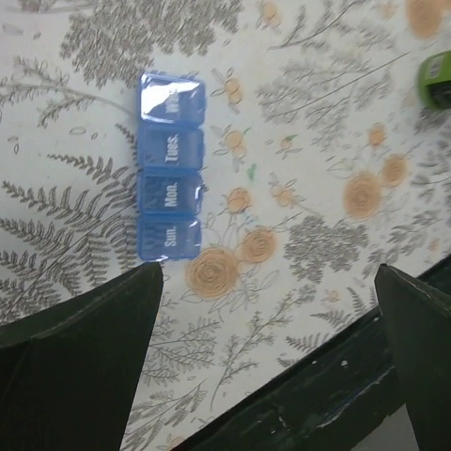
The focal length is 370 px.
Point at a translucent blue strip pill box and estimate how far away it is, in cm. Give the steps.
Pixel: (172, 102)
Edge pixels: (168, 259), (172, 76)
Size in the image = sqrt((172 - 168)**2 + (259 - 76)**2) = 183 px
Physical size ~ 11.1 cm
Depth = focal length * physical size / size in the image = 370 * 11.1 / 183 = 22.4 cm
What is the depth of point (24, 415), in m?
0.069
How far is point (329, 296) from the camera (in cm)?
32.7
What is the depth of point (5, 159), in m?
0.206
